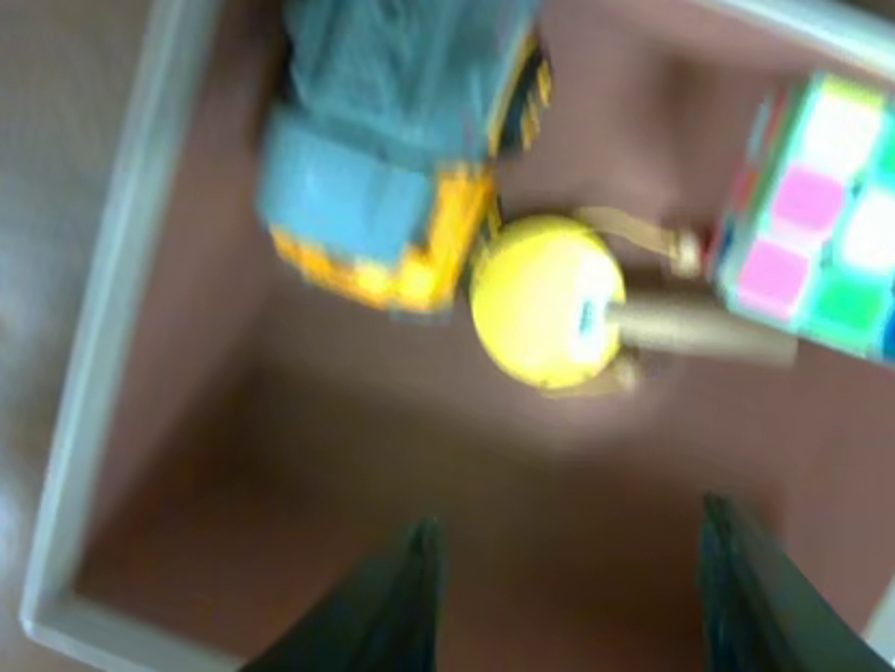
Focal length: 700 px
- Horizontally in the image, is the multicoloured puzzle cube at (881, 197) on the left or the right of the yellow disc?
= right
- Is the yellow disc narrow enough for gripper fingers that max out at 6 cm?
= yes
